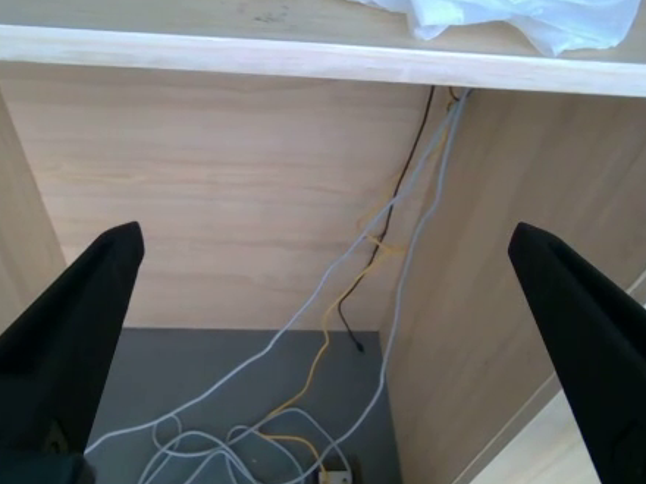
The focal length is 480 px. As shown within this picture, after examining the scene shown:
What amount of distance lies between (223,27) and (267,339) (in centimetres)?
94.3

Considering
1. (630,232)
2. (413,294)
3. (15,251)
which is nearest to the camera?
(630,232)

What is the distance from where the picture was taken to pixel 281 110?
0.764m

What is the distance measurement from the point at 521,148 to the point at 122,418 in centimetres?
89.9

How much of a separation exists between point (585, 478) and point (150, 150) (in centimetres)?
82.7

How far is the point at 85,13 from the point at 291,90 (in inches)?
20.22

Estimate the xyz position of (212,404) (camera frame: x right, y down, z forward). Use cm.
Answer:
(-24.2, 35.3, 102.6)

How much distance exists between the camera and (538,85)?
11.13 inches

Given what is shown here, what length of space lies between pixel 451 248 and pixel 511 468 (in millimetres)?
327

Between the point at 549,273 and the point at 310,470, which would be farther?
the point at 310,470

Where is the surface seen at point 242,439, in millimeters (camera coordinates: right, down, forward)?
(-169, 415, 992)

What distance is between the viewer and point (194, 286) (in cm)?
103.8

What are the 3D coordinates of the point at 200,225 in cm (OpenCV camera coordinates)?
(-23.5, -2.9, 91.4)

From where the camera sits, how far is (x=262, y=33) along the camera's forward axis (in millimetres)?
258

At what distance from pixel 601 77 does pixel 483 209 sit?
1.356 feet

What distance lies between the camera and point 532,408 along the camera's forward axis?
572mm

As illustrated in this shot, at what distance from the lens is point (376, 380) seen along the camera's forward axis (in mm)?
1110

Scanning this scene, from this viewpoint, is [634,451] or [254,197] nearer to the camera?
[634,451]

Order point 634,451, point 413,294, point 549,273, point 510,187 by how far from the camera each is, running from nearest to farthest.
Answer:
point 634,451, point 549,273, point 510,187, point 413,294

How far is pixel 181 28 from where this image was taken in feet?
0.828

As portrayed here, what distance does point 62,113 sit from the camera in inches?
28.68

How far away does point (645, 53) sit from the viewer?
28.6 cm

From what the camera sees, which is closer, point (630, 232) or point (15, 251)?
point (630, 232)
